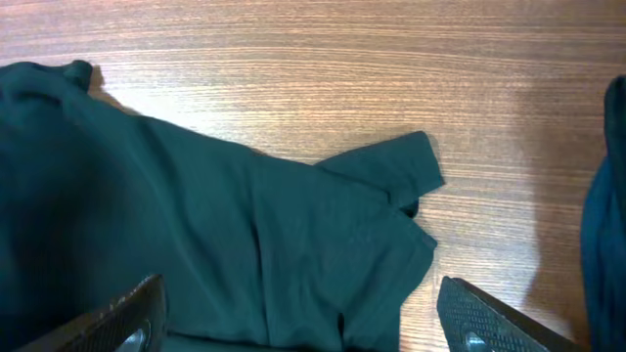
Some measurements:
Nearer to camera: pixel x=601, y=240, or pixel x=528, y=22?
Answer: pixel x=601, y=240
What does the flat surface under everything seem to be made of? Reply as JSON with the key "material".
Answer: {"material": "wood"}
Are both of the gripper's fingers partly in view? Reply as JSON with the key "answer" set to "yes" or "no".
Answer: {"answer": "yes"}
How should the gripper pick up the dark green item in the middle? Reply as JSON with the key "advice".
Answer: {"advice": "Pinch a raised fold or a loose edge of the cloth, close the fingers firmly, and lift slowly so it doesn't slip or snag."}
